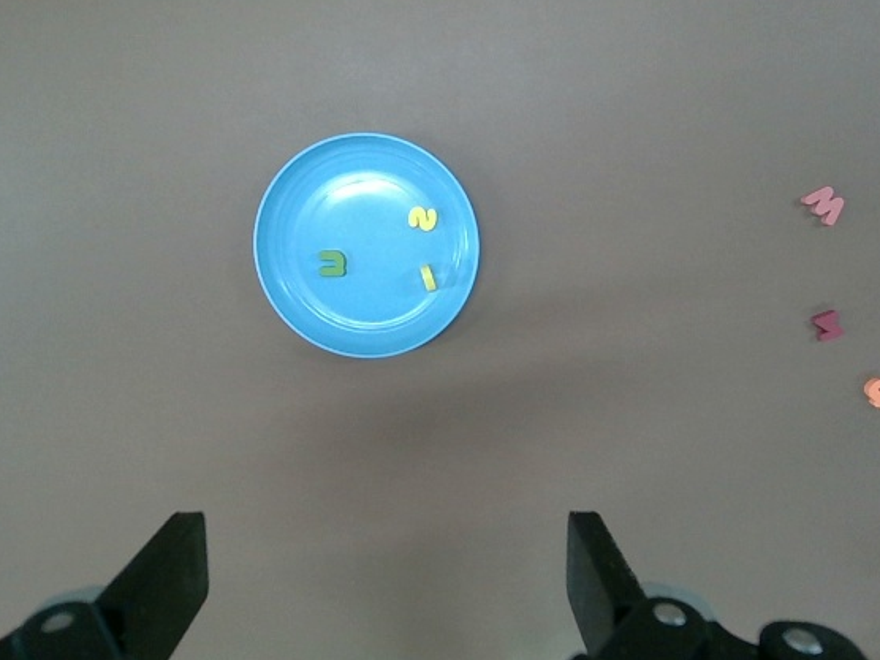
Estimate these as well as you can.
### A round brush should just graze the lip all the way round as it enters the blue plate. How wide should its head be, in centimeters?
18.5

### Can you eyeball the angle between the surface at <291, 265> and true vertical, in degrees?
67

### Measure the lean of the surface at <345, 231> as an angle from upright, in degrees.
89

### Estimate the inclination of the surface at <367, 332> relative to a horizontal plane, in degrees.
32

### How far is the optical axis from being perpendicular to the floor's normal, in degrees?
77

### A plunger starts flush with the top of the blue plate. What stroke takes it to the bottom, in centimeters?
2.0

